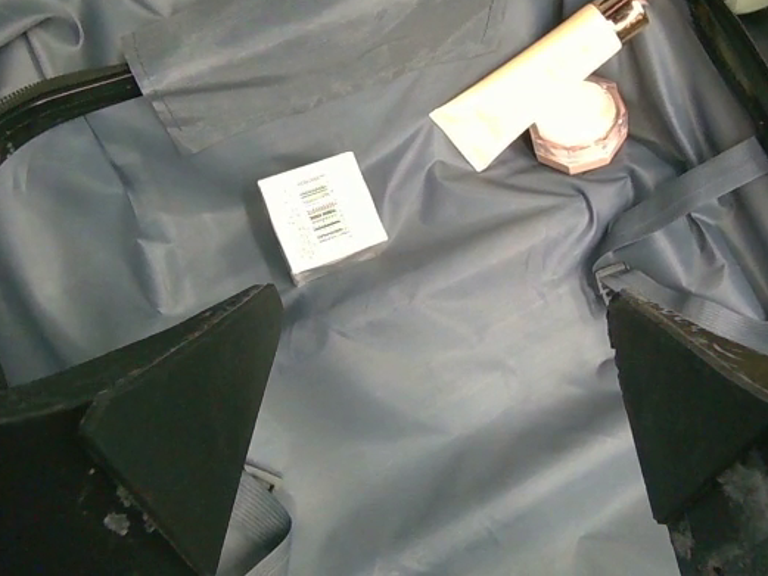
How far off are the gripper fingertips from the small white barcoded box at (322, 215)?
18.9 centimetres
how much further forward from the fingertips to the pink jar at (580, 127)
21.5 centimetres
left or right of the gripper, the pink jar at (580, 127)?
Right
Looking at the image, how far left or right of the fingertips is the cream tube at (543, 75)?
Right by 6.0 centimetres
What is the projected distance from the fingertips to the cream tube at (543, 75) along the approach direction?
22.6 centimetres
